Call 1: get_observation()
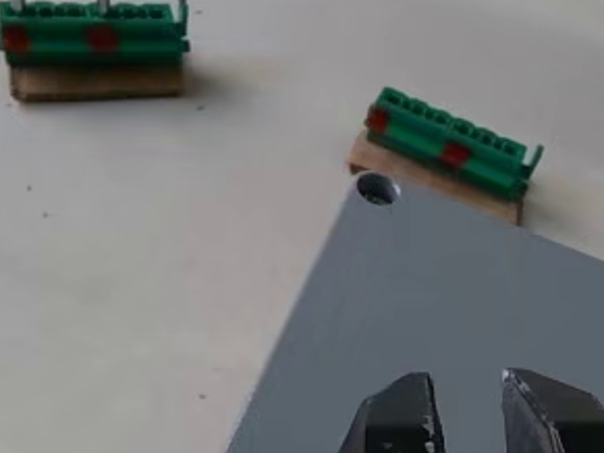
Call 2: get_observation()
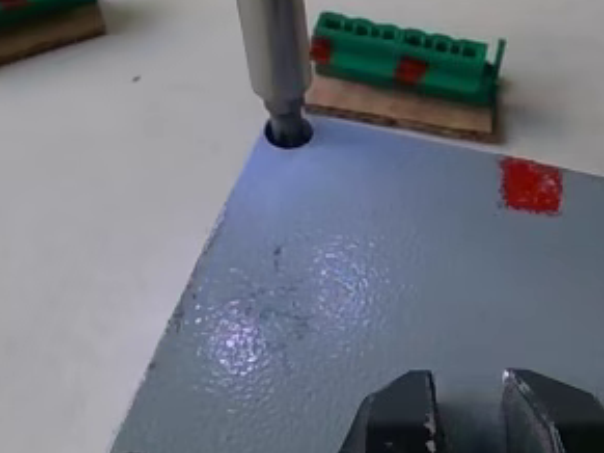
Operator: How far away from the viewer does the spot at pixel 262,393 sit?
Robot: 10.5 centimetres
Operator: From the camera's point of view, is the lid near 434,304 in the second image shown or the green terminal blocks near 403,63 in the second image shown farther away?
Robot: the green terminal blocks
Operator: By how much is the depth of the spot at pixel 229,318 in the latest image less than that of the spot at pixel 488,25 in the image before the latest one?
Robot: 18.1 centimetres
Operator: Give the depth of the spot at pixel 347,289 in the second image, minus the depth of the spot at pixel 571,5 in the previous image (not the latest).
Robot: -20.0 centimetres
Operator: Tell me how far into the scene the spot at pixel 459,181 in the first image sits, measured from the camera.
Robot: 22.9 centimetres
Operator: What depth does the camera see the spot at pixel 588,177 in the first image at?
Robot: 24.7 centimetres
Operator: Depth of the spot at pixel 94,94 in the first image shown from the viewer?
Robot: 23.2 centimetres
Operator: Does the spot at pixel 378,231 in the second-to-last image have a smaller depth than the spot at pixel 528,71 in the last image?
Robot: yes
